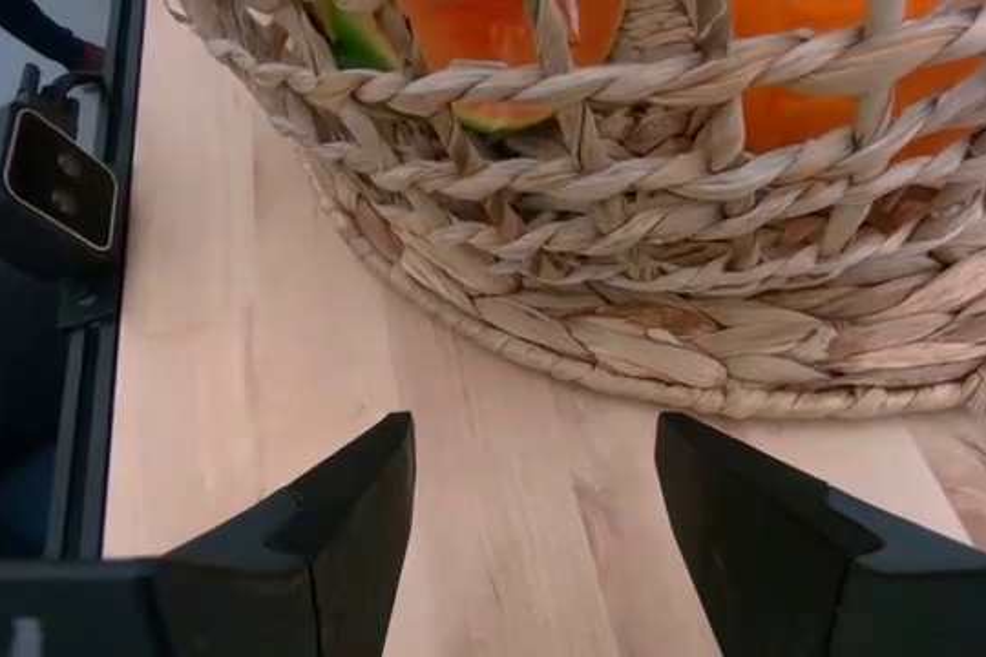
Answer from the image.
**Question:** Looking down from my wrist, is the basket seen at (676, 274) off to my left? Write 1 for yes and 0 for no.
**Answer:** 0

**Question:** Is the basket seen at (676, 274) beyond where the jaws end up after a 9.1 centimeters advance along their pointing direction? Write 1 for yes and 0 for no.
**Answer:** 0

